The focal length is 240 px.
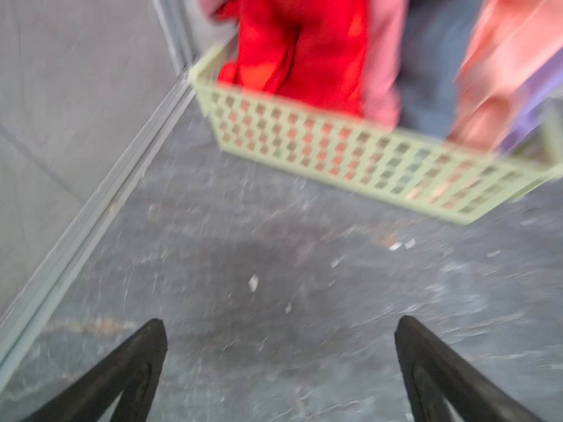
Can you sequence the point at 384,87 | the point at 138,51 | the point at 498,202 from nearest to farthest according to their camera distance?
the point at 384,87 → the point at 498,202 → the point at 138,51

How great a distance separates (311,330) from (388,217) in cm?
12.3

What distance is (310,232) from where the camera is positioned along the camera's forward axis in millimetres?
223

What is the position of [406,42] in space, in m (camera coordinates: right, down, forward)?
(0.082, -0.103, 0.150)

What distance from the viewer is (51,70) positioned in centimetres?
23.1

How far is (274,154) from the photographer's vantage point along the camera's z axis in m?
0.247

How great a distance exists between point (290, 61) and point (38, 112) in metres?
0.251

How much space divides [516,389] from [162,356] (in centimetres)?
22.5

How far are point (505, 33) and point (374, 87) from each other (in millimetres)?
80

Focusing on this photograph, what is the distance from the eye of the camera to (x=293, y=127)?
0.212 meters

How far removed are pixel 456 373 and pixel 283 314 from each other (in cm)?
13.5

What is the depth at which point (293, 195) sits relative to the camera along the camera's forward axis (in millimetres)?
245

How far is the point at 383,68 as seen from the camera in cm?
15.7

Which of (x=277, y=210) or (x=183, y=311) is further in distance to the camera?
(x=277, y=210)

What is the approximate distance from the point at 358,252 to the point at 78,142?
0.328 meters

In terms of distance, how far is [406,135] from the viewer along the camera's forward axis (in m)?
0.178

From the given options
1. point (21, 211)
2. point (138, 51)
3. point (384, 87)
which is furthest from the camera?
point (138, 51)

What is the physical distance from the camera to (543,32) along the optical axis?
14.6 cm

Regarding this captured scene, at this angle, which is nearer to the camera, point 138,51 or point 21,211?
point 21,211

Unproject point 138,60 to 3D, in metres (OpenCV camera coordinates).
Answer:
(-0.204, -0.201, 0.329)

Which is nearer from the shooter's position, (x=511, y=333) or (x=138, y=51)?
(x=511, y=333)

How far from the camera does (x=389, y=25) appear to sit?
14.0 cm

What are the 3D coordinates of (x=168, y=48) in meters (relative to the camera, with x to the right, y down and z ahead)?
(-0.186, -0.249, 0.377)
